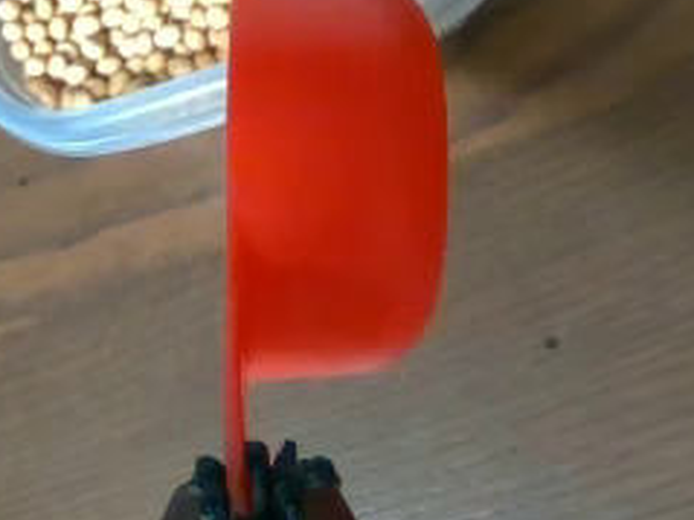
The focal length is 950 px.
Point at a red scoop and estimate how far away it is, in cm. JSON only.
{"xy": [338, 74], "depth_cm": 10.2}
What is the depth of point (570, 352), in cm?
25.6
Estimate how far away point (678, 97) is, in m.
0.256
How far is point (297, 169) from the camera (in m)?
0.098
